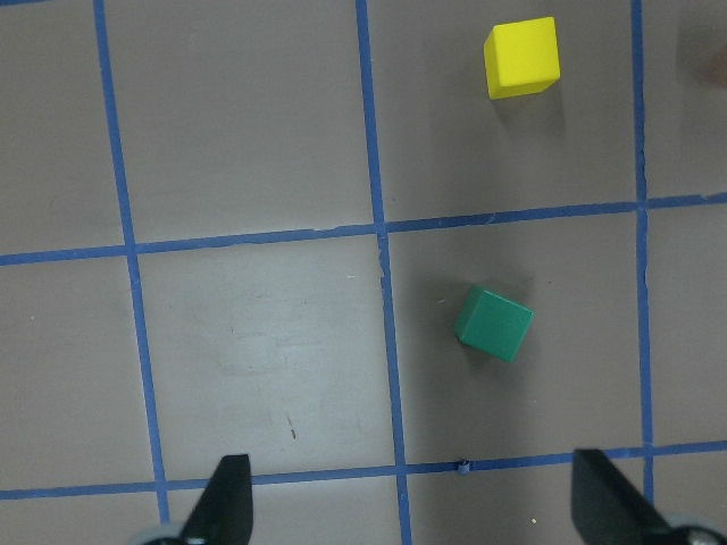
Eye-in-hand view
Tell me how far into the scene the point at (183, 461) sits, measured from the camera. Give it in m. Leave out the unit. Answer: 0.524
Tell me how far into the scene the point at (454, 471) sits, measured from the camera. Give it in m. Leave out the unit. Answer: 0.518
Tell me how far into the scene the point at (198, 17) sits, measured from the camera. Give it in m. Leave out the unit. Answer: 0.477
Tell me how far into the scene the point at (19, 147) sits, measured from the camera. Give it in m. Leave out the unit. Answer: 0.494
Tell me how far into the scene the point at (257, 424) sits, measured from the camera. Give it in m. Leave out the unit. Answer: 0.518
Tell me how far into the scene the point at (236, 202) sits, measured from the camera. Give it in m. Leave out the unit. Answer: 0.495
